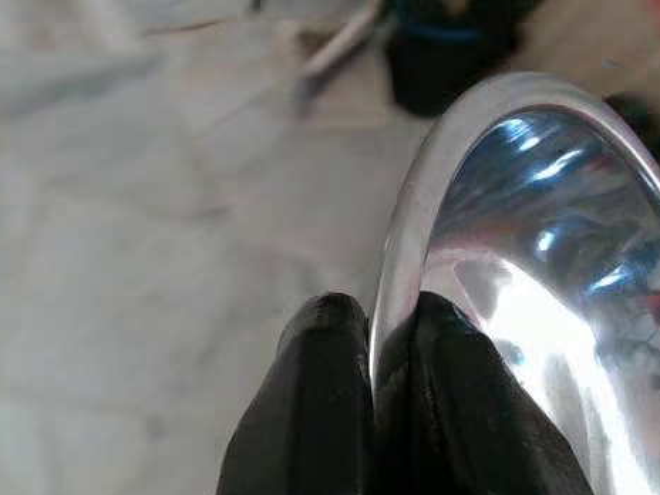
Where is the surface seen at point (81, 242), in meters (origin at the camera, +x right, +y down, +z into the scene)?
(-0.368, -0.007, 0.859)

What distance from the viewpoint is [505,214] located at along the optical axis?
0.161m

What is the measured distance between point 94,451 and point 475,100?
30.49 inches

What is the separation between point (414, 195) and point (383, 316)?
22 mm

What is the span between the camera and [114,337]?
817mm

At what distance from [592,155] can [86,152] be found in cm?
91.2

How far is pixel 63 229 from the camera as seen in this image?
855mm

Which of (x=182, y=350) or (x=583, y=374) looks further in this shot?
(x=182, y=350)

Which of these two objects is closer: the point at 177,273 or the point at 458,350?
the point at 458,350

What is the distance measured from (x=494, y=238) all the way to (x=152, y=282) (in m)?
0.793

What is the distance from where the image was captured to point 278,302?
0.998 metres

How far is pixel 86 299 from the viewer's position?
824 millimetres

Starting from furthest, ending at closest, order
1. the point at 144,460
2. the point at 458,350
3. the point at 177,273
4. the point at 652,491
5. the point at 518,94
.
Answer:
1. the point at 177,273
2. the point at 144,460
3. the point at 652,491
4. the point at 518,94
5. the point at 458,350

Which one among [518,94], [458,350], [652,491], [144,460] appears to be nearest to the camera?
[458,350]

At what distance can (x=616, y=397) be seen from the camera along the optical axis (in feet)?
0.615

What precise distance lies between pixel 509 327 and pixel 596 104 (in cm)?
6.6

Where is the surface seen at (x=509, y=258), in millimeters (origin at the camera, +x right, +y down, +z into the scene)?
(52, 3, 168)

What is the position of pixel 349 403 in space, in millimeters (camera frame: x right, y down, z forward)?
(2, 18, 65)

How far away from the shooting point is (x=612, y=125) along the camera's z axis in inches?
6.26

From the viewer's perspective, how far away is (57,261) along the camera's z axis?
32.64 inches

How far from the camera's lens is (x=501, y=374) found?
0.071 metres

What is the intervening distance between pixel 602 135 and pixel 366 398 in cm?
12.8

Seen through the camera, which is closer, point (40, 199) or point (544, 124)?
point (544, 124)
